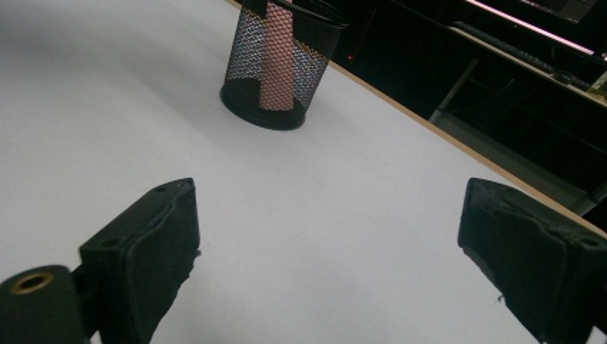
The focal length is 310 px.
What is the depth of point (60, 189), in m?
0.153
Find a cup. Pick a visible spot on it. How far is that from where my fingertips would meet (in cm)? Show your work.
Where the fingertips would meet: at (327, 190), depth ≈ 11.2 cm
Cup: at (279, 65), depth ≈ 23.9 cm
Ahead = object depth − fingertip depth = 23.9 − 11.2 = 12.7 cm
Right of the fingertips ≈ -2.6 cm
Down from the fingertips ≈ -8.8 cm
Straight-line distance = √(ahead² + right² + down²) = √(12.7² + (-2.6)² + (-8.8)²) = 15.7 cm
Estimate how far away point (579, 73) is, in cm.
123.9
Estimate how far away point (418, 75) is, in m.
1.604
